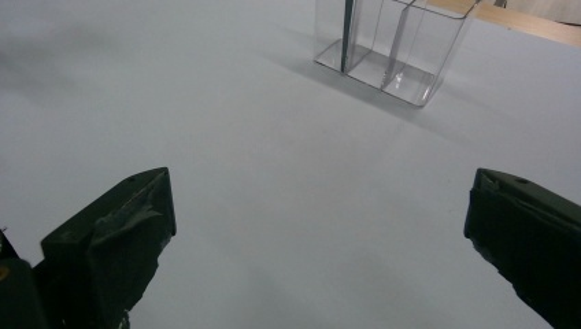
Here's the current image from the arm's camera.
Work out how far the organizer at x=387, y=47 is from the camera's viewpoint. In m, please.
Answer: 0.262 m.
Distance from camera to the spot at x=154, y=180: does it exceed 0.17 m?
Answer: No.
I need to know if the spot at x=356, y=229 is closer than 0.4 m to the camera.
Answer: Yes.
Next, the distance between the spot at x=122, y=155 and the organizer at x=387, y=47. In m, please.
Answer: 0.247 m.
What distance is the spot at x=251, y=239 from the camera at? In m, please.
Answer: 0.206 m.
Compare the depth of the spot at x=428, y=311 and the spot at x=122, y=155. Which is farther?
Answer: The spot at x=122, y=155.
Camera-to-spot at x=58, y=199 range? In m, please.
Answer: 0.226 m.
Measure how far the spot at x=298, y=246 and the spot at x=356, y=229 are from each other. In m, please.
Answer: 0.043 m.
